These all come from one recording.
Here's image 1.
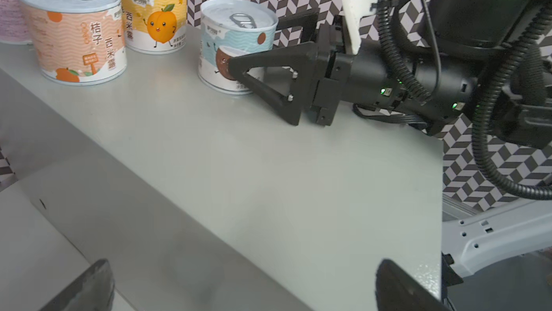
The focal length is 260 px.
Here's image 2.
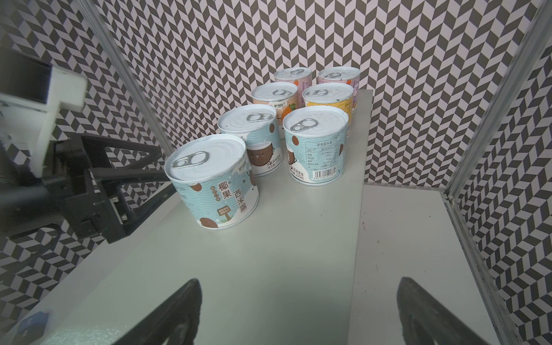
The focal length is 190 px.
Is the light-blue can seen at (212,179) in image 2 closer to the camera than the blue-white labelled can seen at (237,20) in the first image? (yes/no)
yes
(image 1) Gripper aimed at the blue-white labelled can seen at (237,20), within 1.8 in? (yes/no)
no
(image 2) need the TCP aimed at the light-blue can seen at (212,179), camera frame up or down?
up
